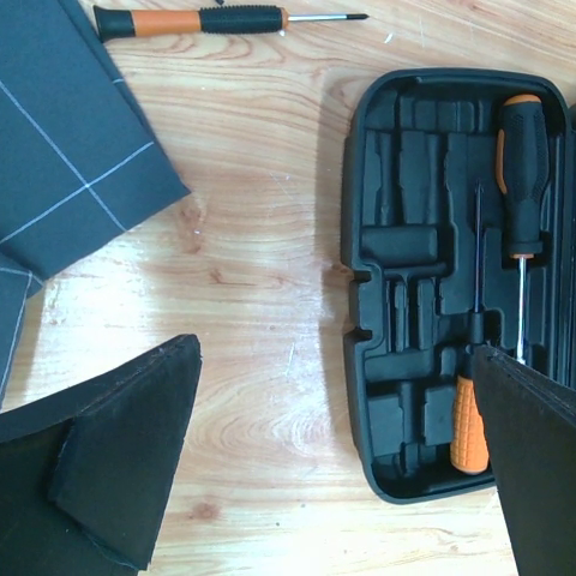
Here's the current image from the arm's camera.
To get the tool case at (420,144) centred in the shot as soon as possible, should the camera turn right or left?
Right.
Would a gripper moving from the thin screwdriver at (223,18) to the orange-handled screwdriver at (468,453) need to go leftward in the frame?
No.
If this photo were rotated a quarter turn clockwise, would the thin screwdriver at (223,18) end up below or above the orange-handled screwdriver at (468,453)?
Above.
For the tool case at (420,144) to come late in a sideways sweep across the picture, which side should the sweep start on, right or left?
Left.
